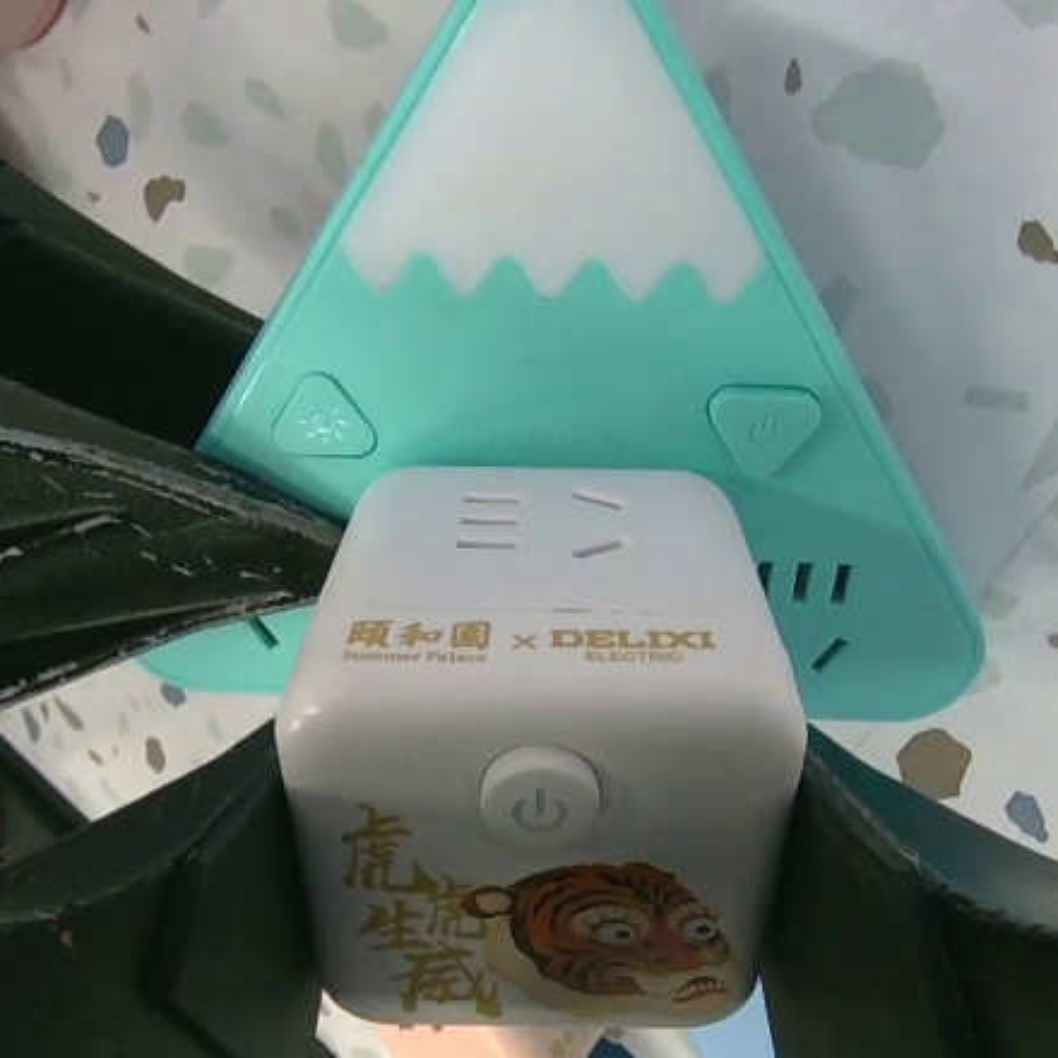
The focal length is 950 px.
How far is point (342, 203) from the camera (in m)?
0.127
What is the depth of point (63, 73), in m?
0.261
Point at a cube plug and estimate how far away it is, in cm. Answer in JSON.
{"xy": [559, 626], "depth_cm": 10.5}
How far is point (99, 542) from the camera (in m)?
0.143
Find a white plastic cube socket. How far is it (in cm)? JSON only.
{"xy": [547, 722], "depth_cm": 9.8}
